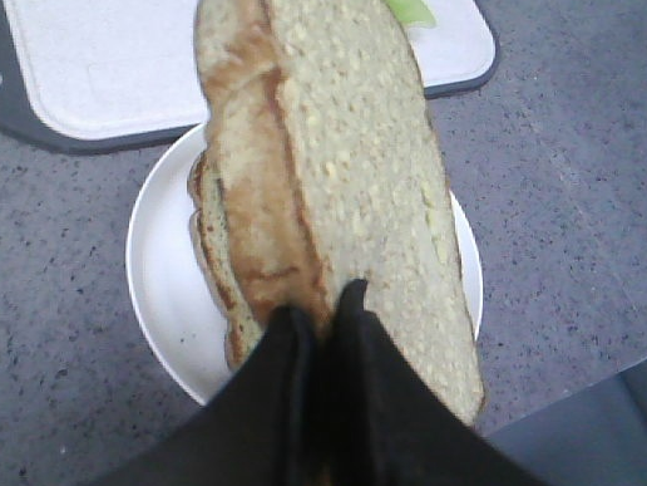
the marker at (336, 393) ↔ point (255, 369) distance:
Not found.
